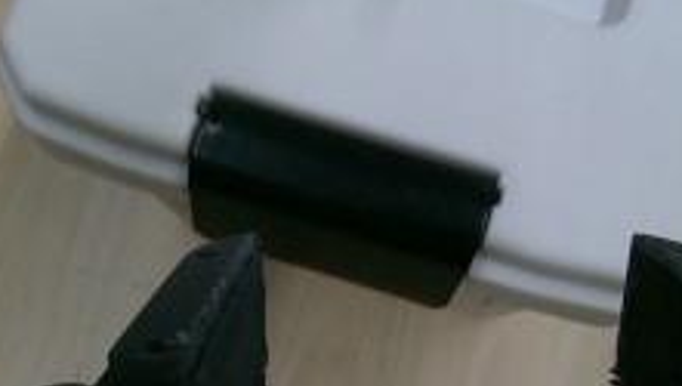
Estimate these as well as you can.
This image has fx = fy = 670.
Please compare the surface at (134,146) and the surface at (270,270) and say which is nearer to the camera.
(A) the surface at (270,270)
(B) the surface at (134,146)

B

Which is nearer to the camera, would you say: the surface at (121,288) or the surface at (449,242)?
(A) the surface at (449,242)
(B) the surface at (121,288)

A

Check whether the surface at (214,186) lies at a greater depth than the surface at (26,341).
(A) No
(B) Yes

A

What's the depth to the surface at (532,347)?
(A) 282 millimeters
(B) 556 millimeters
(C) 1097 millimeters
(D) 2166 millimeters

A

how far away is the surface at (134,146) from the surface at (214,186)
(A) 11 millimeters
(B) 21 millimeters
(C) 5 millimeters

B

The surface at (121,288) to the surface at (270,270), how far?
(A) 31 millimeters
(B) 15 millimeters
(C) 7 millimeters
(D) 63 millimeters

D

